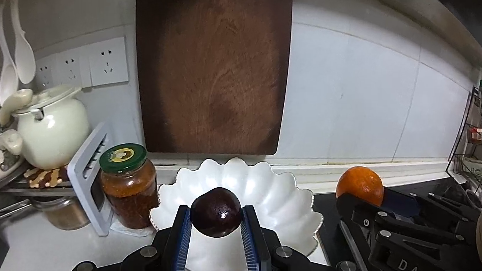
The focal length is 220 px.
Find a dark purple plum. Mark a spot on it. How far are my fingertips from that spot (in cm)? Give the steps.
Where the fingertips would meet: pixel (215, 212), depth ≈ 13.1 cm
Dark purple plum: pixel (216, 212), depth ≈ 11.3 cm
Ahead = object depth - fingertip depth = 11.3 - 13.1 = -1.8 cm
Right of the fingertips ≈ 0.1 cm
Down from the fingertips ≈ -0.5 cm
Distance = √(ahead² + right² + down²) = √((-1.8)² + 0.1² + (-0.5)²) = 1.9 cm
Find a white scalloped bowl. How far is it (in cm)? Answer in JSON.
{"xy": [284, 209], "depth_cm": 40.0}
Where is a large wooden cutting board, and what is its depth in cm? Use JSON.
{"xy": [214, 58], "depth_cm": 33.8}
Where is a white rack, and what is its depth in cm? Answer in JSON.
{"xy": [88, 177], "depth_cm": 30.6}
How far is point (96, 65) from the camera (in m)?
0.353
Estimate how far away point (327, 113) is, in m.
0.419
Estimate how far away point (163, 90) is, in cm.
36.5
